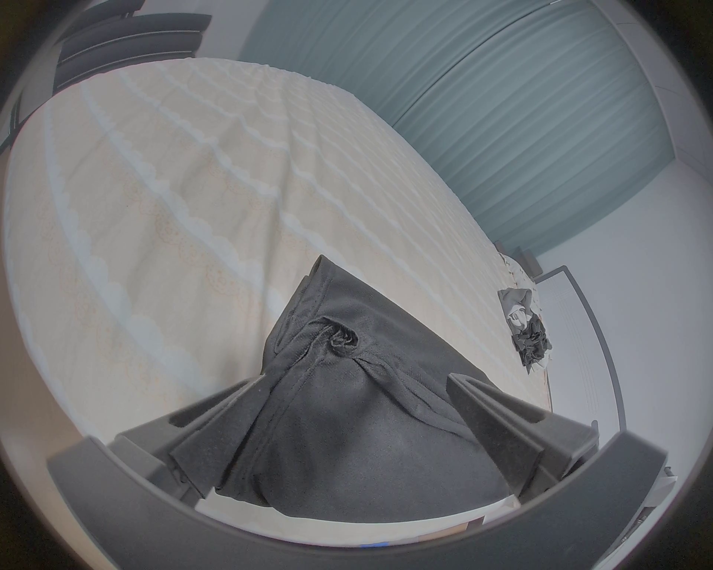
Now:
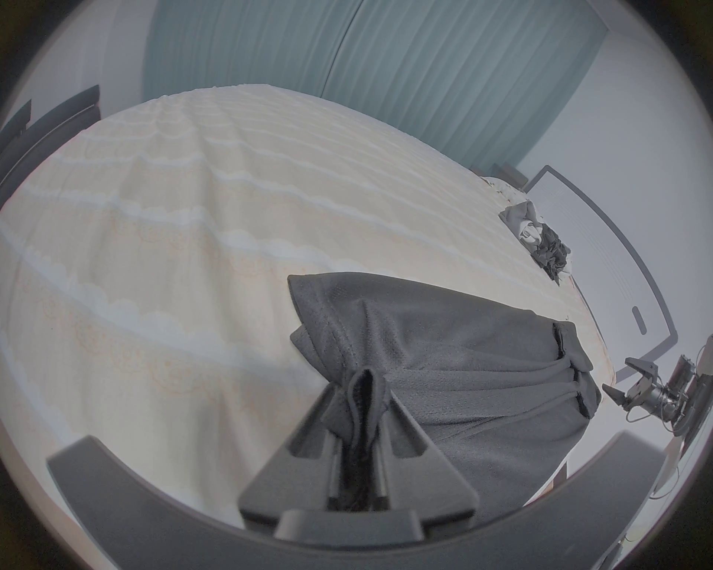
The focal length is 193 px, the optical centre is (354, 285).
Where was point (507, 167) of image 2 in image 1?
[529, 254]
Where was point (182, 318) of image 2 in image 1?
[240, 251]
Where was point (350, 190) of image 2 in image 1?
[378, 221]
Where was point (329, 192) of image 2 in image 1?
[363, 217]
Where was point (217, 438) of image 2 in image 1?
[229, 329]
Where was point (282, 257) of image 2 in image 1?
[315, 246]
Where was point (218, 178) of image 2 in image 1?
[292, 170]
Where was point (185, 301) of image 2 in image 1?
[247, 242]
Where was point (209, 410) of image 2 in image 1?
[233, 311]
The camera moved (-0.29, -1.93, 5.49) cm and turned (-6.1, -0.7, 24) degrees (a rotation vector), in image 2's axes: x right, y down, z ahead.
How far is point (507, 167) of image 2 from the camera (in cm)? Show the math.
Same point in image 1: (529, 254)
Lens distortion: too large to triangulate
Depth by eye ~ 127.4 cm
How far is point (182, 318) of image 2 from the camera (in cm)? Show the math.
Same point in image 1: (240, 251)
Lens distortion: too large to triangulate
Depth by eye ~ 7.7 cm
